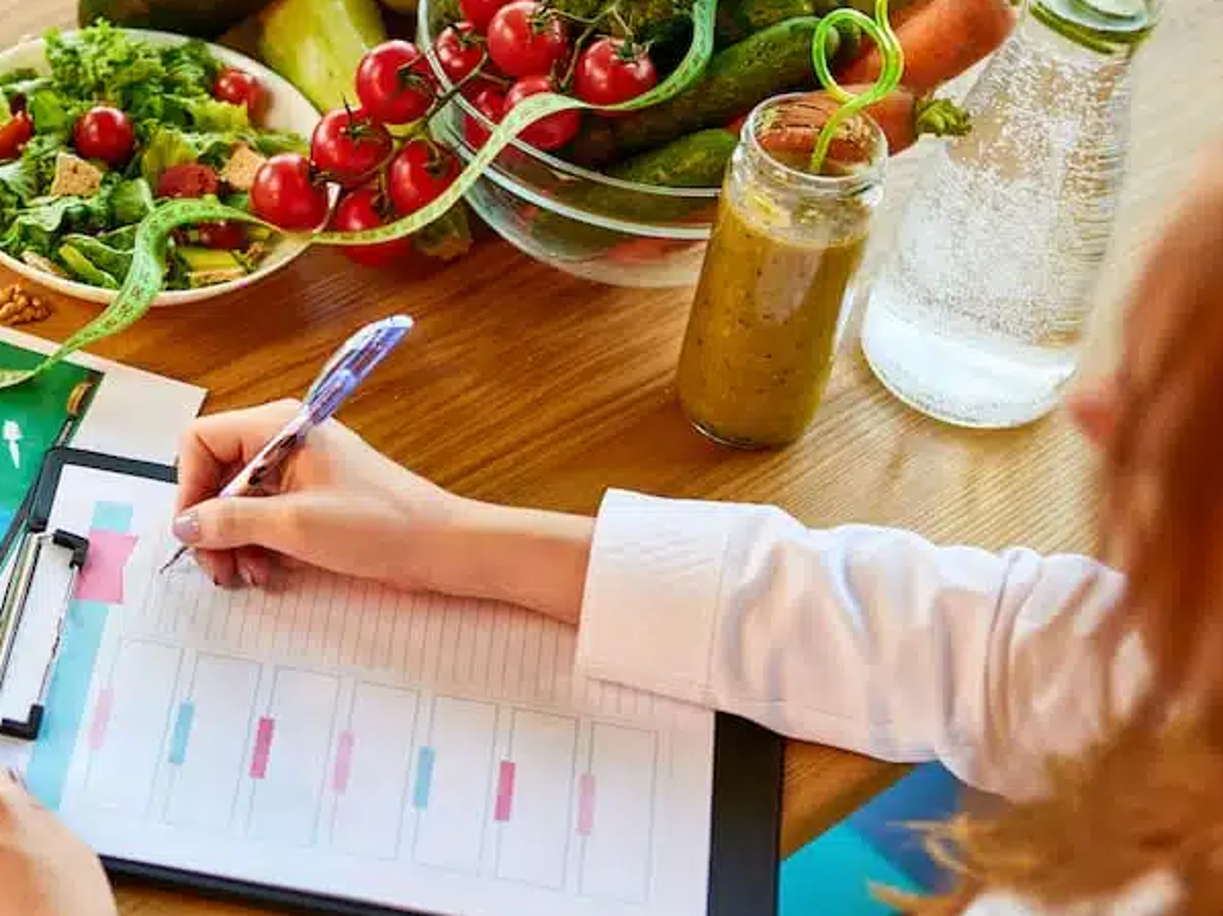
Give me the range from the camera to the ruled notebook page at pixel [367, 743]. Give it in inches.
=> 47.3 in
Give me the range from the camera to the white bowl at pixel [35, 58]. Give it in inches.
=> 58.1 in
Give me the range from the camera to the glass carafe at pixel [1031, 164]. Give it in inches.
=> 51.7 in
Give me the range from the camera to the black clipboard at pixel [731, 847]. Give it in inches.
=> 46.5 in
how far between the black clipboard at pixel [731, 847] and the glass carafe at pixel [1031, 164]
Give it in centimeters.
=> 33.3 cm
